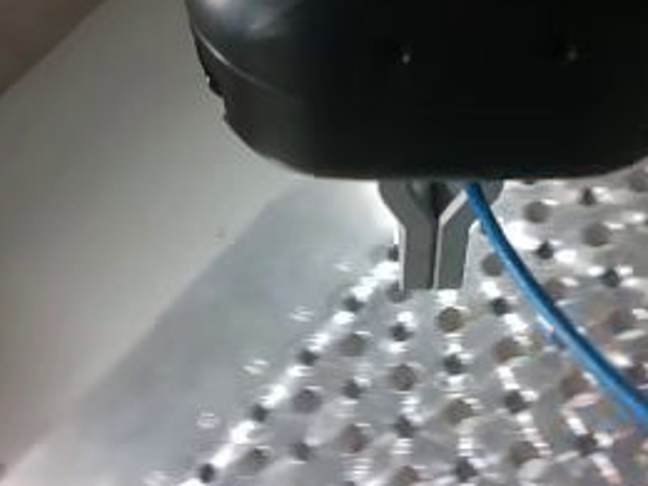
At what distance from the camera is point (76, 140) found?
188.5cm

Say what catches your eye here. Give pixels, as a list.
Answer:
- cable [586, 362]

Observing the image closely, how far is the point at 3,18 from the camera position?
7.306 ft

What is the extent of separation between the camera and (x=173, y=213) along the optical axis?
1519mm

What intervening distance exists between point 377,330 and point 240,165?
1.338 metres

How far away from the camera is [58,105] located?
81.05 inches

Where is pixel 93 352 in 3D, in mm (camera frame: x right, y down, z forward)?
(-401, 192, 1353)

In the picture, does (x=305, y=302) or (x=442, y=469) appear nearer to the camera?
(x=442, y=469)

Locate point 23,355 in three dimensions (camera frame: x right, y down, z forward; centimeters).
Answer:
(-55.0, 20.6, 143.4)

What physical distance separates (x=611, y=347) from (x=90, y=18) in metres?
2.390

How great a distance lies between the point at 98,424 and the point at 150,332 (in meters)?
0.033

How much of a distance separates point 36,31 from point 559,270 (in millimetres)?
2366

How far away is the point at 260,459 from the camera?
0.201 meters

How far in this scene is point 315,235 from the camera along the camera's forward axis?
0.807 feet

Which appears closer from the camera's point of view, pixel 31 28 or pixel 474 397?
pixel 474 397

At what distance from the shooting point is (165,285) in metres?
1.384

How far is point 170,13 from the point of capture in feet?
6.965

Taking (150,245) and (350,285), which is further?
(150,245)
